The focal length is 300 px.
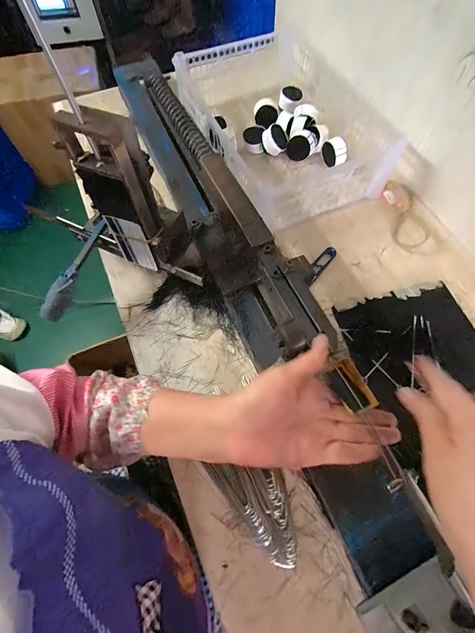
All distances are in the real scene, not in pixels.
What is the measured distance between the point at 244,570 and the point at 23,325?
1.271m

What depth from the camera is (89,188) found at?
333mm

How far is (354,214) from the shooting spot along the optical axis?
0.557 m

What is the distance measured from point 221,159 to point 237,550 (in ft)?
1.626

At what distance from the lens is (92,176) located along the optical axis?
12.47 inches

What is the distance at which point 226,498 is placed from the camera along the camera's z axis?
37.7cm

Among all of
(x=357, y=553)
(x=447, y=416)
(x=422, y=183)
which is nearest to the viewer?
(x=447, y=416)

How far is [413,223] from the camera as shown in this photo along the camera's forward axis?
0.538m

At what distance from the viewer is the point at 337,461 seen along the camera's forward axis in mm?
259

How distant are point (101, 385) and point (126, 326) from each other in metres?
0.173

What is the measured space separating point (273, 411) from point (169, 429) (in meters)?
0.098

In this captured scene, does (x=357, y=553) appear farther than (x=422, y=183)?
No

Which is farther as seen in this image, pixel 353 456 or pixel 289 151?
pixel 289 151

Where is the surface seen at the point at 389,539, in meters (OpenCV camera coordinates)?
(0.162, 0.238, 0.315)

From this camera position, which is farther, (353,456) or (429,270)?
(429,270)

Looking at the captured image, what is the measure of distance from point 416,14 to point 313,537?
2.459ft

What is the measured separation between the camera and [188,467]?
1.303 feet

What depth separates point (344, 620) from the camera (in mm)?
324

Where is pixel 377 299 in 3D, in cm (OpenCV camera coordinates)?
(22.5, -2.7, 47.7)

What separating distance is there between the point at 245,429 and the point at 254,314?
0.715ft

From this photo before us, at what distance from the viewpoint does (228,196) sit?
0.411 meters

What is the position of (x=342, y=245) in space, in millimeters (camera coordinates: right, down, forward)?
(188, -126, 527)

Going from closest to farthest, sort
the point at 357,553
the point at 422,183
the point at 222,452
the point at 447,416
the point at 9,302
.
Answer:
1. the point at 447,416
2. the point at 222,452
3. the point at 357,553
4. the point at 422,183
5. the point at 9,302
